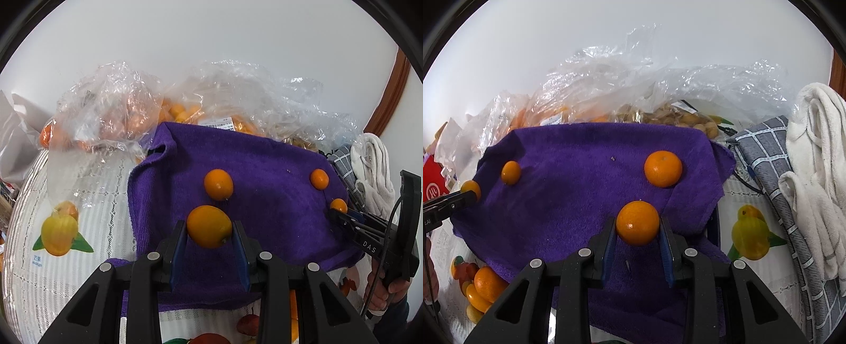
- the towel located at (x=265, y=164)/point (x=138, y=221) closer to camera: point (x=138, y=221)
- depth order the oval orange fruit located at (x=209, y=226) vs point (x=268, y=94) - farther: point (x=268, y=94)
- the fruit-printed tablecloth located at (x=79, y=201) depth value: 14 cm
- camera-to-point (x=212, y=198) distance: 18 cm
